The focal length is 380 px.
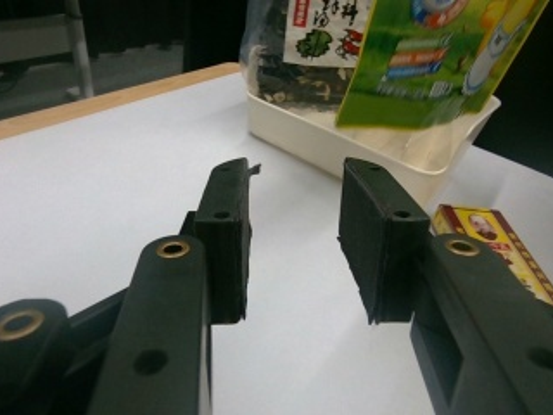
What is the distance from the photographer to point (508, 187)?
17.15 inches

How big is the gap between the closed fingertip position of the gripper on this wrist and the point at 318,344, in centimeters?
16.1

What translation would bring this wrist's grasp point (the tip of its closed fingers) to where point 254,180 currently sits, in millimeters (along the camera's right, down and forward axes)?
(-25, -22, 259)

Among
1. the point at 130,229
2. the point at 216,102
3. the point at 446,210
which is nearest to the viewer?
the point at 130,229

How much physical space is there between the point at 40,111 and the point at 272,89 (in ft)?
0.872

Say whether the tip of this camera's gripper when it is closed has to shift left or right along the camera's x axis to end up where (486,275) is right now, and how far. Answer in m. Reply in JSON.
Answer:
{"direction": "right", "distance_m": 0.035}

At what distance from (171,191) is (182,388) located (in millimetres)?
300

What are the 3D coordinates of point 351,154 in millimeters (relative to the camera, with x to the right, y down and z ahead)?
(71, -50, 357)

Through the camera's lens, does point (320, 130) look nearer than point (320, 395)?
No

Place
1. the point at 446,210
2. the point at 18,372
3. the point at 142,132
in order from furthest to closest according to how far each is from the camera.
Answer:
the point at 142,132, the point at 446,210, the point at 18,372

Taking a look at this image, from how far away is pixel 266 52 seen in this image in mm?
380

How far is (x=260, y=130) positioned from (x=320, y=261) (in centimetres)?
18.3

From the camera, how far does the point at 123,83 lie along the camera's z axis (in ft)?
6.534

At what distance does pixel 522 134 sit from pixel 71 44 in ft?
5.682

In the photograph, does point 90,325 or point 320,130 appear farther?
point 320,130

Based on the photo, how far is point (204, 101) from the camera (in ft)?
1.603

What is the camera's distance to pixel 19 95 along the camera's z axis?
171.8 centimetres

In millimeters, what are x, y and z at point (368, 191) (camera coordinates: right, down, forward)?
(23, -4, 93)

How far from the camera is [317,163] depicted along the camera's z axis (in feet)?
1.280

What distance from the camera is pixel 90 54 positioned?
214.8cm

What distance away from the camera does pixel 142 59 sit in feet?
7.578

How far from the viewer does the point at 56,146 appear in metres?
0.360

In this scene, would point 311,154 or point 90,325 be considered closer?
point 90,325

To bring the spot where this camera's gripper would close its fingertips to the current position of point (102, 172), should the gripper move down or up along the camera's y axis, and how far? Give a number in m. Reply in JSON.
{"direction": "up", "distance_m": 0.028}

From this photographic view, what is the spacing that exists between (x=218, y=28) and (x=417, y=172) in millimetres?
1248

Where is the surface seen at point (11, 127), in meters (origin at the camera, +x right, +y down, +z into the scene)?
(-0.279, -0.084, 0.388)

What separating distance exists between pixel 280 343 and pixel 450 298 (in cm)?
18.4
